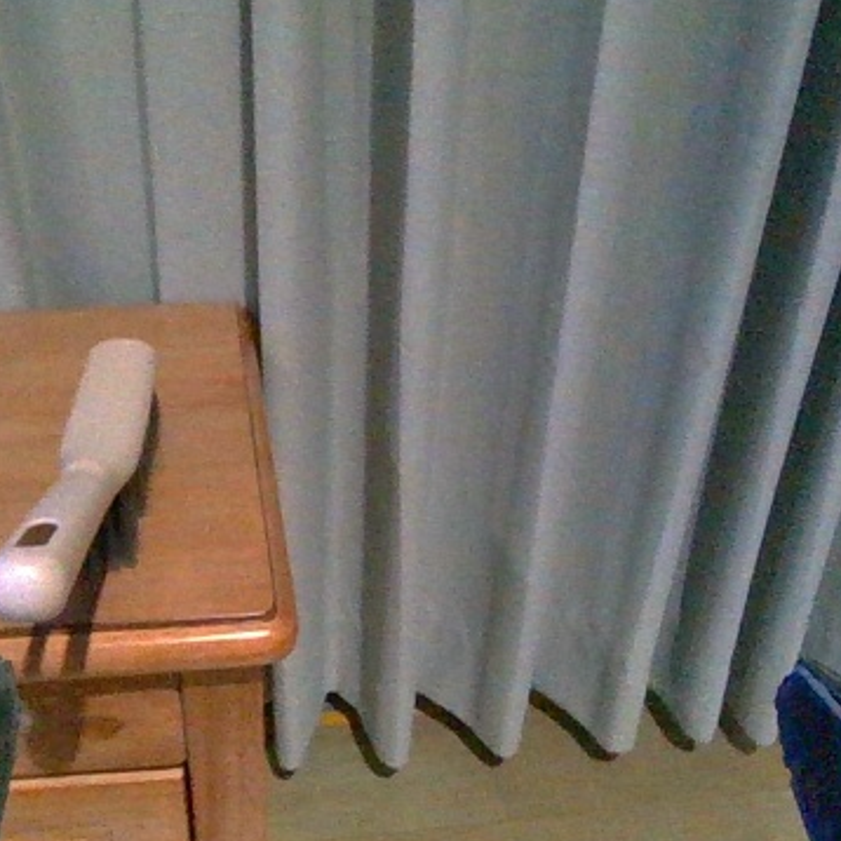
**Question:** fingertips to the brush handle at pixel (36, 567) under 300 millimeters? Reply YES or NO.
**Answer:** YES.

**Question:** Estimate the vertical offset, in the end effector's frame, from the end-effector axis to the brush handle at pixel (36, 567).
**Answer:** Down 103 millimeters.

